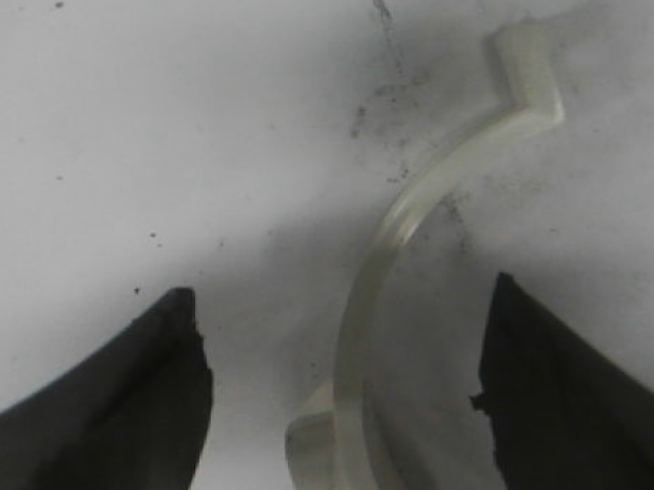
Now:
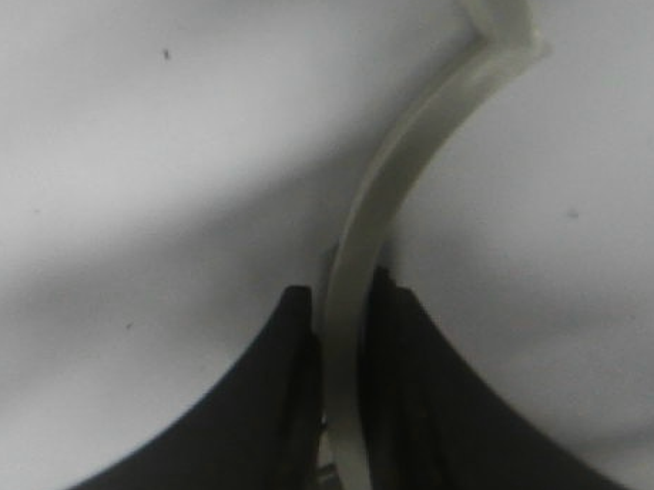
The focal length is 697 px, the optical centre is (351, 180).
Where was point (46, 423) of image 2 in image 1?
out of view
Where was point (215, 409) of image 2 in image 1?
on the gripper
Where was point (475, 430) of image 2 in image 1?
on the gripper
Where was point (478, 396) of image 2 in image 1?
on the gripper
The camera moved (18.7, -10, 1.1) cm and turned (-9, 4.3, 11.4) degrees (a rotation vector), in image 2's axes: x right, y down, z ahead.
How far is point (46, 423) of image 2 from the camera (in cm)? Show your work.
Same point in image 1: out of view, so can't triangulate
Depth ≈ 13.2 cm
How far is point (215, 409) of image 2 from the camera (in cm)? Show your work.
Same point in image 1: it moves with the camera, so can't triangulate
Depth ≈ 8.2 cm
